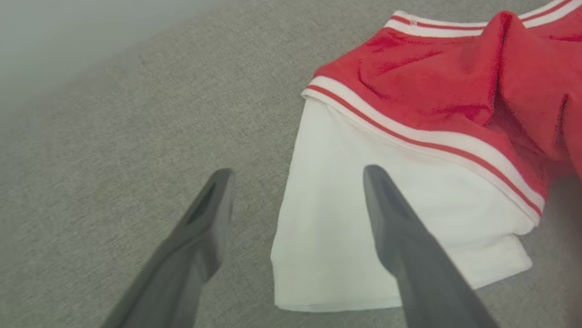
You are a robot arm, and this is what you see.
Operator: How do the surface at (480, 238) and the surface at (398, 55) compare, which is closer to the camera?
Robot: The surface at (480, 238)
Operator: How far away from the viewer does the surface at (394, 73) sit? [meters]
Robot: 0.195 m
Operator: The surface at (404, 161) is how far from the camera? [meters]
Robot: 0.179 m
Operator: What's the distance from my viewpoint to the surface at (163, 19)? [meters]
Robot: 0.400 m
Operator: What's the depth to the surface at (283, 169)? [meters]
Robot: 0.199 m
